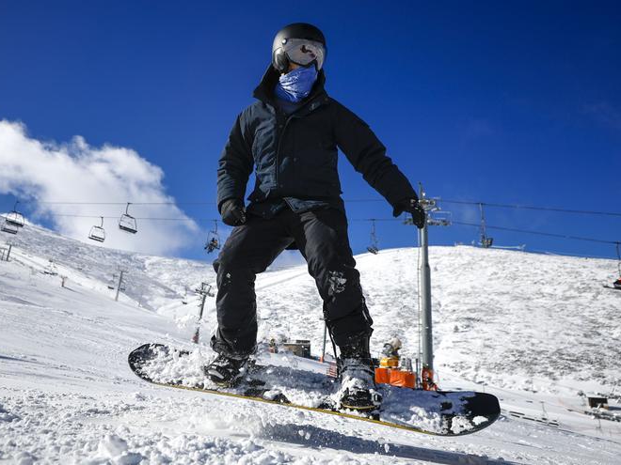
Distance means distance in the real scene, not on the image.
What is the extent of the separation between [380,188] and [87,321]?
1766 cm

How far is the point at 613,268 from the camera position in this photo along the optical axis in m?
49.4

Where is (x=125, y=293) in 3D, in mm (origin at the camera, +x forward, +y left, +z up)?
(74361, 33605, -11092)

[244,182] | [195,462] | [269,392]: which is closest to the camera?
[195,462]

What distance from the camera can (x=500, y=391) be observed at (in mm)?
25870

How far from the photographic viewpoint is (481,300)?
43.7m

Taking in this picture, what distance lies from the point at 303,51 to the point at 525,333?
39.5 metres

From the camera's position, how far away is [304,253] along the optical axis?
237cm

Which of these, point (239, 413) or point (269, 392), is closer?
point (239, 413)

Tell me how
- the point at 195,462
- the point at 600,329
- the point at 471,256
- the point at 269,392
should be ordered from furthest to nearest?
the point at 471,256, the point at 600,329, the point at 269,392, the point at 195,462

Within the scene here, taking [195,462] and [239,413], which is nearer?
[195,462]

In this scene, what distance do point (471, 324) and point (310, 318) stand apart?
15.2 m

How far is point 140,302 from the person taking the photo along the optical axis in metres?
71.3

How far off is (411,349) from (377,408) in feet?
114

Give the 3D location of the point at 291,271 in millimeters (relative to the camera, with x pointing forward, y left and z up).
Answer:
(70190, 3300, -6691)

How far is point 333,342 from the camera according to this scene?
7.02 feet

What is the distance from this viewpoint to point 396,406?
2.03 m

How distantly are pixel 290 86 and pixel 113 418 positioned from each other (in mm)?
2139

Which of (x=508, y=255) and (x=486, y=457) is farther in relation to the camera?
(x=508, y=255)

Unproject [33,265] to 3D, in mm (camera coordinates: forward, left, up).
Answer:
(65023, 44281, -5246)

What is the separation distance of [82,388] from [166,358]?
643 mm

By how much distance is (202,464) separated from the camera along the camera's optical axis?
3.84ft

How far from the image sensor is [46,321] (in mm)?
12848
